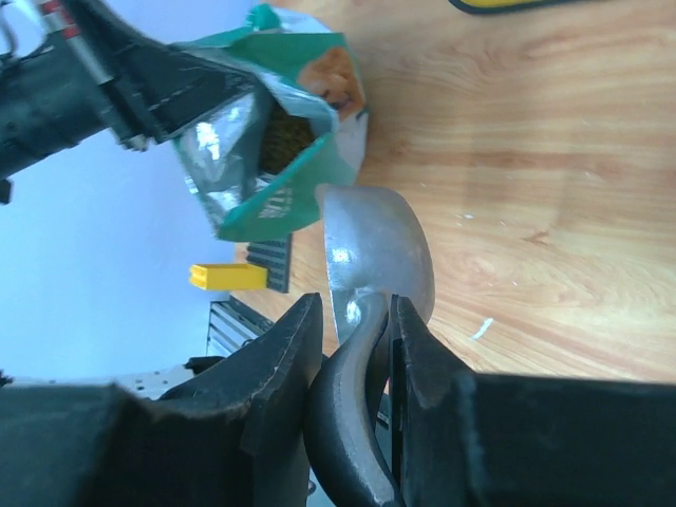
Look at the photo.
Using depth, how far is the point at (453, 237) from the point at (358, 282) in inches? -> 11.7 inches.
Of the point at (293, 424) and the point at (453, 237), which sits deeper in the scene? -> The point at (453, 237).
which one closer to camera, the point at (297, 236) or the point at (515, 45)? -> The point at (515, 45).
